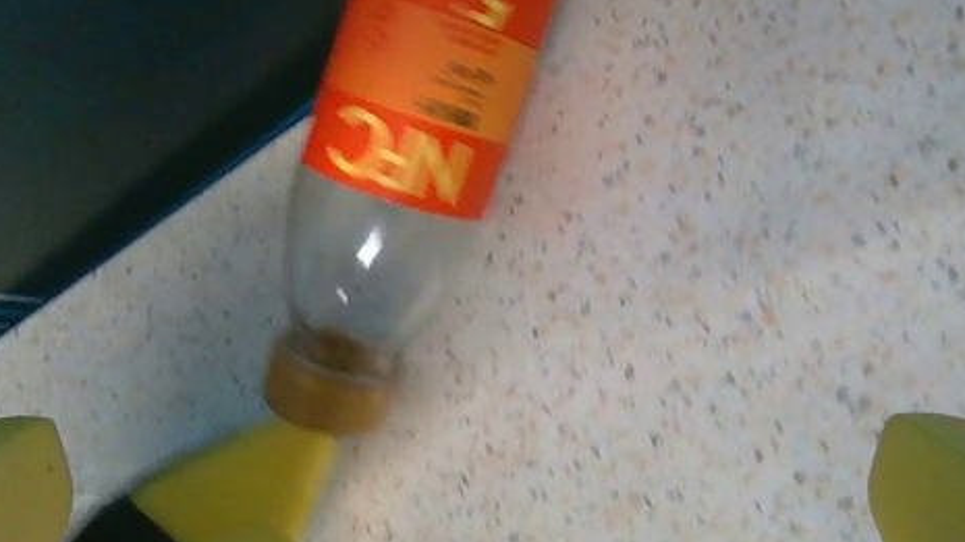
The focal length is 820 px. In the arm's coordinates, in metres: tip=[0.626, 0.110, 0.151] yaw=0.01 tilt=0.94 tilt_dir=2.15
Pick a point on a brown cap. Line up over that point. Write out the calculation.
Brown cap: pixel (324, 385)
Spot straight below the gripper: (791, 422)
Error right in the image ≈ -0.121 m
Error up in the image ≈ 0.011 m
Image right, in the arm's axes = (cos(yaw), sin(yaw)) = (cos(0.01), sin(0.01)) = (1.000, 0.010)
Image up, in the arm's axes = (-sin(yaw), cos(yaw)) = (-0.010, 1.000)
Move = error right × image right + error up × image up = -0.121 × (1.000, 0.010) + 0.011 × (-0.010, 1.000) = (-0.121, 0.010) m
Target = tip + move = (0.626, 0.110) + (-0.121, 0.010) = (0.505, 0.120) m
Distance to move = √((-0.121)² + 0.010²) = 0.121 m
Lined up before moving (within 0.02 m)? 0.121 ≥ 0.02, so no
